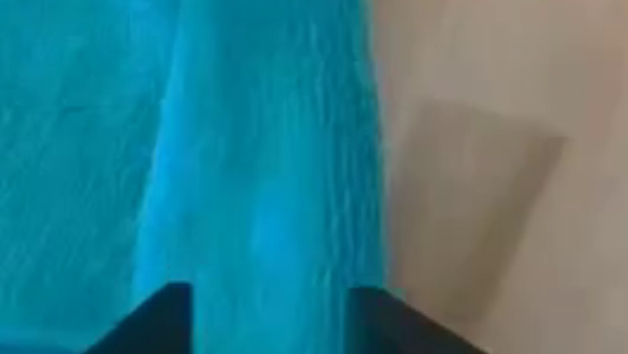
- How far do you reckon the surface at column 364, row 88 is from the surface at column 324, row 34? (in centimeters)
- Approx. 1.4 cm.
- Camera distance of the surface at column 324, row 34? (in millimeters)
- Approx. 158 mm.
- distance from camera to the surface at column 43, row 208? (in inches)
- Approx. 6.5 in.
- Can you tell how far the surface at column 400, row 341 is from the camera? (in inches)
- Approx. 3.4 in.
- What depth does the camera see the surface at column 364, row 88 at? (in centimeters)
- Approx. 15.7 cm.
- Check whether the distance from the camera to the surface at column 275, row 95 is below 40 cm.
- Yes.
